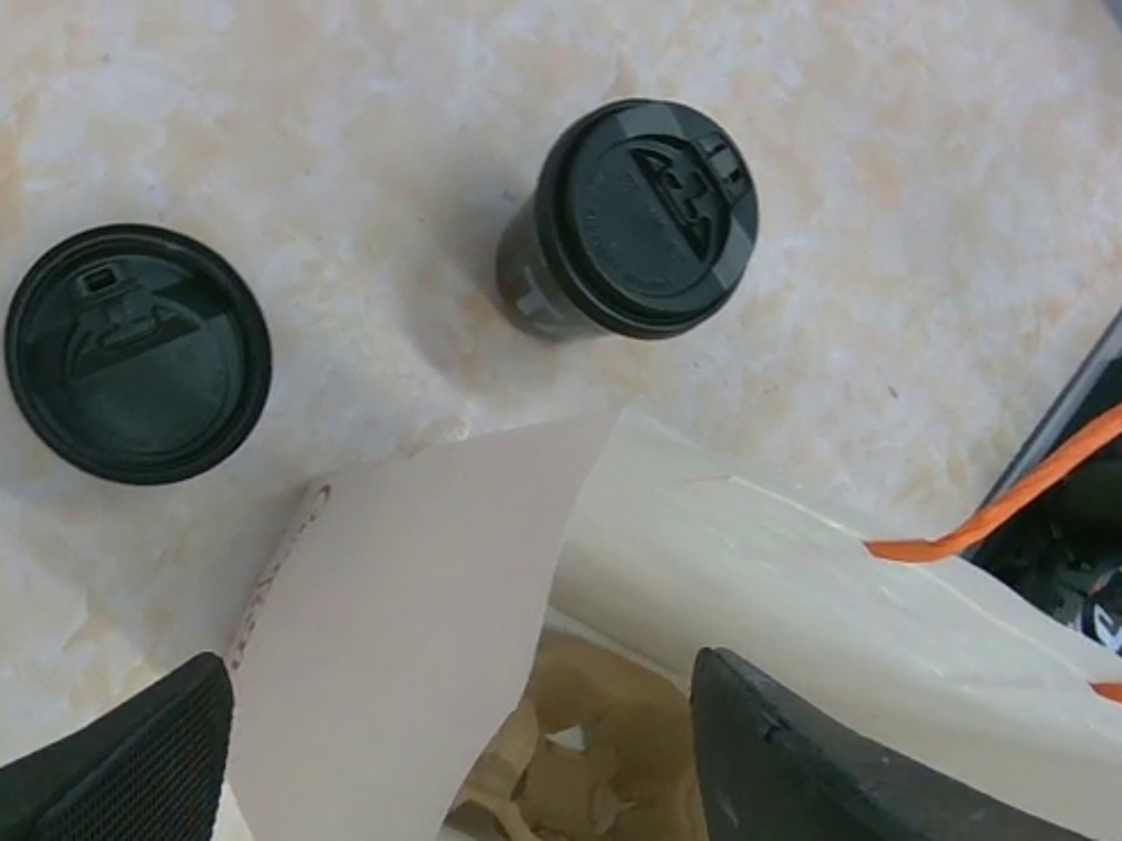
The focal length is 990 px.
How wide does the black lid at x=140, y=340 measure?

Close to 3.6 inches.

